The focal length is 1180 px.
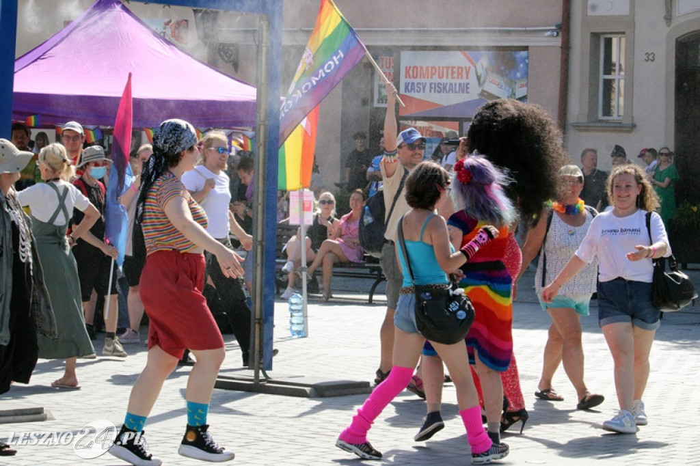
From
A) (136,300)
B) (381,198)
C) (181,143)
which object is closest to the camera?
(181,143)

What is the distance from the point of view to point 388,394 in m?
6.51

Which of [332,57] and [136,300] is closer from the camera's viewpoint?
[332,57]

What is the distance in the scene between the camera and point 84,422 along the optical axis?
23.6 feet

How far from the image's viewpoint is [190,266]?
6184 millimetres

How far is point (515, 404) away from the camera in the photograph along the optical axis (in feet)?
23.7

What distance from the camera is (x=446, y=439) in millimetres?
7078

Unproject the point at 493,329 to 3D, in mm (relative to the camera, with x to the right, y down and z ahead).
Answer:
(821, 550, 6738)

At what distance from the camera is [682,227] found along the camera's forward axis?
17906mm

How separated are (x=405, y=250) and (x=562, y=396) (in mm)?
2609

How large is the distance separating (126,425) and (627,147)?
18.1 metres

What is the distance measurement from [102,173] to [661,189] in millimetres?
11064

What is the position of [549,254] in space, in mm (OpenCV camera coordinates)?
(1439, 155, 8461)

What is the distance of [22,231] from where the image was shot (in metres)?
6.75

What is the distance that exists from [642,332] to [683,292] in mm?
376

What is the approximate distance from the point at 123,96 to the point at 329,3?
189cm

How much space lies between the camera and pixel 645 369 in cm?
770

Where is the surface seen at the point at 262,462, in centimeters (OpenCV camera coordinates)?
(-46, 121, 617)

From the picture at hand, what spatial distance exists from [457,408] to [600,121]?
53.0ft

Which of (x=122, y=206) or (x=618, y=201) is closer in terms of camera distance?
(x=618, y=201)

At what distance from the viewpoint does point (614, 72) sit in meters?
23.4

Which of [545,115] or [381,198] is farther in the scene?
[381,198]

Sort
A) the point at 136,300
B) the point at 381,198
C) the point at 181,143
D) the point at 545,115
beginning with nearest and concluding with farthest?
the point at 181,143 → the point at 545,115 → the point at 381,198 → the point at 136,300
